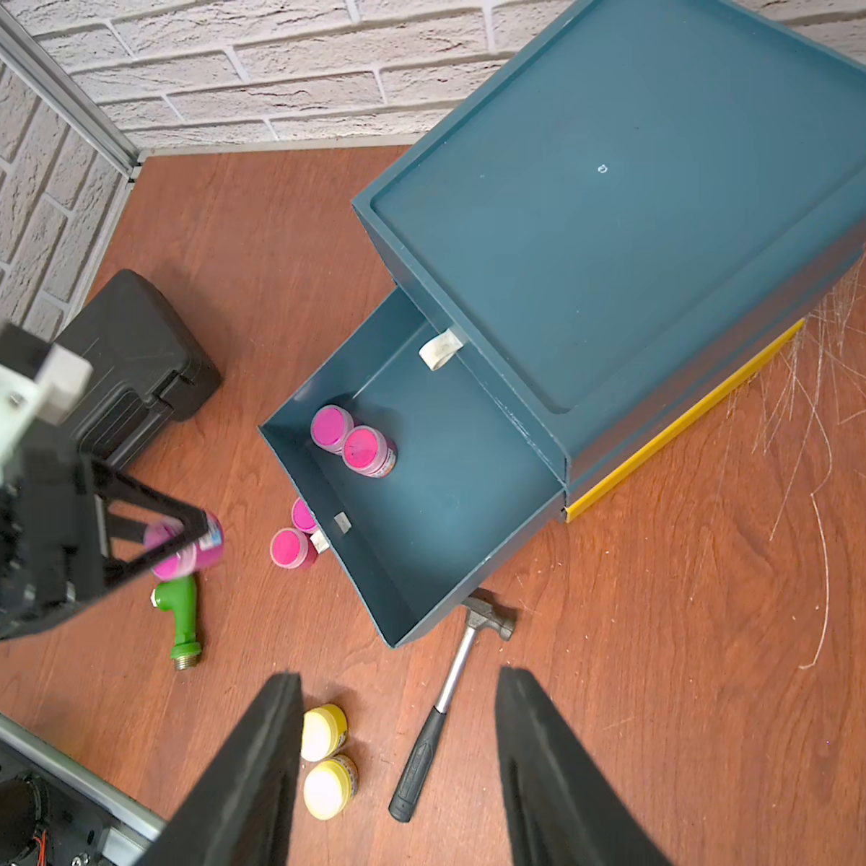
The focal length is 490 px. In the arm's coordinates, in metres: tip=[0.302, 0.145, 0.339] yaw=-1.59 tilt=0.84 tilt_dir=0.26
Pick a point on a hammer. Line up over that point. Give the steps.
Hammer: at (480, 615)
Spot straight below the gripper: (523, 633)
Offset right in the image ≈ -0.030 m
Offset up in the image ≈ 0.012 m
Image right, in the arm's axes = (cos(yaw), sin(yaw)) = (cos(-1.59), sin(-1.59)) = (-0.019, -1.000)
Image up, in the arm's axes = (-sin(yaw), cos(yaw)) = (1.000, -0.019)
Move = offset right × image right + offset up × image up = -0.030 × (-0.019, -1.000) + 0.012 × (1.000, -0.019) = (0.013, 0.030) m
New position = tip + move = (0.302, 0.145) + (0.013, 0.030) = (0.315, 0.175) m
Length of the move = √(0.013² + 0.030²) = 0.033 m
Lined up to begin with (within 0.02 m)? 0.033 ≥ 0.02, so no
